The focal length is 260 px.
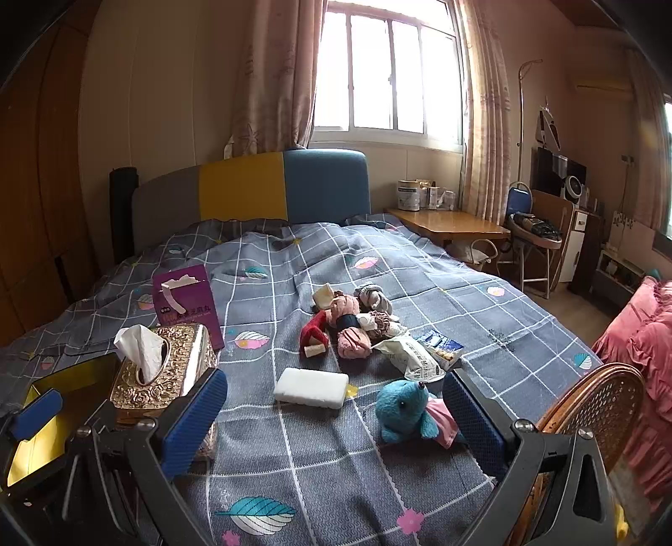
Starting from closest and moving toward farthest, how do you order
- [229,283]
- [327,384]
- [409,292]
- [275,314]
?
1. [327,384]
2. [275,314]
3. [409,292]
4. [229,283]

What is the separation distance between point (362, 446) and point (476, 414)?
0.238 meters

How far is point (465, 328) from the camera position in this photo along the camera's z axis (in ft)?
1.557

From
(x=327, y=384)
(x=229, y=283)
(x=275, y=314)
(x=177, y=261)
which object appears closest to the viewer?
(x=327, y=384)

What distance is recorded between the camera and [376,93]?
46.35 inches

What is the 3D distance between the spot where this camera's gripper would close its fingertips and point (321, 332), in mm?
294

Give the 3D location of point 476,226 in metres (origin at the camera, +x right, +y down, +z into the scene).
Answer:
(0.717, -0.340, 1.133)

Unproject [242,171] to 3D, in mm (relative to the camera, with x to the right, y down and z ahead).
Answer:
(-392, -519, 963)

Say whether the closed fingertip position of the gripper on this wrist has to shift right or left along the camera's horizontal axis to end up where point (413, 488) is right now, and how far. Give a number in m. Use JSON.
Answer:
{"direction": "right", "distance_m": 0.086}

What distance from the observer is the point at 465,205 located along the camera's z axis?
1429mm

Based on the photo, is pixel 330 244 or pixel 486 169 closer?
pixel 330 244

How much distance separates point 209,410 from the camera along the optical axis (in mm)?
91

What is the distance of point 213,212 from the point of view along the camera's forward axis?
0.970m

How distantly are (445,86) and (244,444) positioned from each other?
6.740 ft

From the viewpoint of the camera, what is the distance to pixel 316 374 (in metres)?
0.359

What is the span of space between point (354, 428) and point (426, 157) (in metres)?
1.582

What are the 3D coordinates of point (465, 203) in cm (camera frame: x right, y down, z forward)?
(83.8, -57.1, 142.5)

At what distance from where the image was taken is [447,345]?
0.395 meters

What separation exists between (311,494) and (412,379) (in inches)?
8.21

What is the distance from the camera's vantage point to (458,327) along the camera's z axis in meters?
0.478

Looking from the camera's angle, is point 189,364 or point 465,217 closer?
point 189,364

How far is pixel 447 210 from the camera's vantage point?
144.2 centimetres

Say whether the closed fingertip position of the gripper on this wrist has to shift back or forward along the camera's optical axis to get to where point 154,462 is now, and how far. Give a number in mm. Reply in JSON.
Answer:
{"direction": "back", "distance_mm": 82}

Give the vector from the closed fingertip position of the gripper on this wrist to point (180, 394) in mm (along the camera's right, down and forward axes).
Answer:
(-157, 66, 84)

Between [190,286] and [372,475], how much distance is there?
36.8cm

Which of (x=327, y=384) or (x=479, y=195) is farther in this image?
(x=479, y=195)

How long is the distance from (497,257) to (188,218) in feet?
5.017
